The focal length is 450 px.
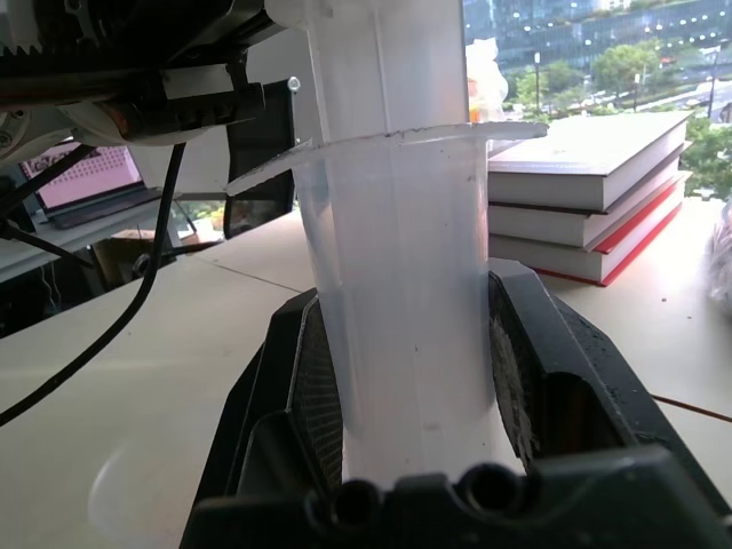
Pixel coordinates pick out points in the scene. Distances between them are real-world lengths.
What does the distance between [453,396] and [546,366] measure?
0.03 m

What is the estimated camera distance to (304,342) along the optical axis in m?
0.08

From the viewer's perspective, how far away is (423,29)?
7.3cm

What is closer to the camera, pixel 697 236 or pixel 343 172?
pixel 343 172

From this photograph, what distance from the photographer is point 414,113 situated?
0.08m

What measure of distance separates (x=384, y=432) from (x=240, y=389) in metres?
0.03

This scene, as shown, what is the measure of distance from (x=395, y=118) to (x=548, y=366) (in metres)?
0.05

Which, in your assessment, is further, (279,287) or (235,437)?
(279,287)

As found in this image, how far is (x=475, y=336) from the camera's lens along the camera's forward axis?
0.09 m

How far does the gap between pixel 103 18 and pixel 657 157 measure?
0.43 meters

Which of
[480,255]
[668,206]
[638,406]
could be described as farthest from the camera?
[668,206]

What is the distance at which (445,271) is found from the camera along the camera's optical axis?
0.08 metres

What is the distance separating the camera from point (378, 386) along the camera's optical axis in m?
0.09

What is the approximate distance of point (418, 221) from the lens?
3.03 inches

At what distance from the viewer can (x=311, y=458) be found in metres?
0.07

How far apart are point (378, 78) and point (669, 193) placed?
0.46 m

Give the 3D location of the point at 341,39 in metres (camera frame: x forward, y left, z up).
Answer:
(0.073, 0.003, 0.038)

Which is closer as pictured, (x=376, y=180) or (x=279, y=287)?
(x=376, y=180)

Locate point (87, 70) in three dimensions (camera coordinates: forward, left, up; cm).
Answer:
(10.5, 6.4, 4.8)

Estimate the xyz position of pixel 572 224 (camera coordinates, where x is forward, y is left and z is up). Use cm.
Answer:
(35.4, -16.8, 3.9)

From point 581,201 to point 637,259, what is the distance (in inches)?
4.84

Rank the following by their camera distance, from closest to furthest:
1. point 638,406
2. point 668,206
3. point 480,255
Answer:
point 638,406 → point 480,255 → point 668,206

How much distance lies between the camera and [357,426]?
9.2 centimetres
